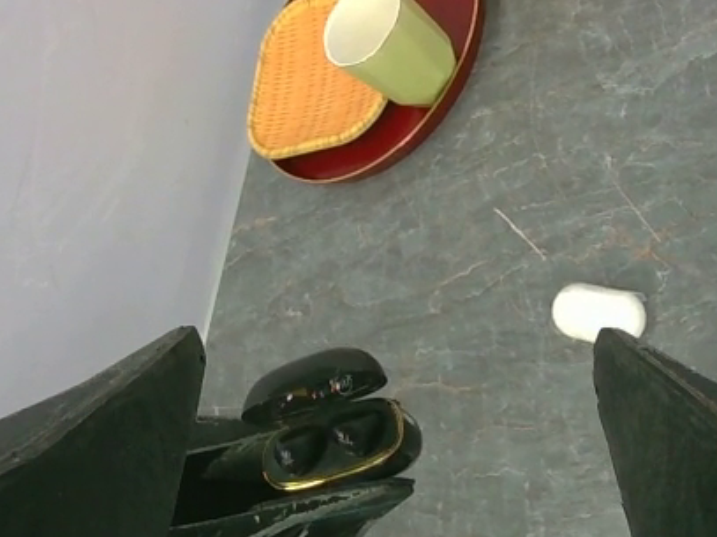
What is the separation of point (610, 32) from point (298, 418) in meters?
0.449

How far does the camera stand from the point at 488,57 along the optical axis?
61.9cm

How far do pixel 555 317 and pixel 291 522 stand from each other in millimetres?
305

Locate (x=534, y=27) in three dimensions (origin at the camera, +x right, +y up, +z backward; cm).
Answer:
(15.6, 21.3, -59.3)

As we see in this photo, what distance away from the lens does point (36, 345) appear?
72.6 cm

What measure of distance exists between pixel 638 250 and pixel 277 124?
423 mm

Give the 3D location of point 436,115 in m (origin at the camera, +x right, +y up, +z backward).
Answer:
(0.071, 0.139, -0.619)

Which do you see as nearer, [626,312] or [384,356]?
[626,312]

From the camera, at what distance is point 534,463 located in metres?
0.494

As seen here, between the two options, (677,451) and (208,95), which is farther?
(208,95)

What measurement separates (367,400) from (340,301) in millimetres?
428

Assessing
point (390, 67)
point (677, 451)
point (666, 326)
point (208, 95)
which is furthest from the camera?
point (208, 95)

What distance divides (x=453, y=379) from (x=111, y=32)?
0.535 meters

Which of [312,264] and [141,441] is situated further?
[312,264]

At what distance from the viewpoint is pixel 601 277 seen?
0.496 metres

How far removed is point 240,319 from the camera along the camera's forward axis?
2.468ft

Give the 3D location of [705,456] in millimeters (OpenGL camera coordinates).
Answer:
(48, -26, -92)

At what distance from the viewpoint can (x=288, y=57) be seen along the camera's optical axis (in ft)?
2.547

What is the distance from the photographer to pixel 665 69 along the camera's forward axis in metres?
0.502

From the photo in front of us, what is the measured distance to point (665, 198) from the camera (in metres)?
0.478

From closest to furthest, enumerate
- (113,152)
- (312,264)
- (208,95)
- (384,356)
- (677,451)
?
(677,451) → (384,356) → (312,264) → (113,152) → (208,95)

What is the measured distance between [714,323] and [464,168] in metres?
0.252

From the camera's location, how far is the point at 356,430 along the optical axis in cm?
23.1
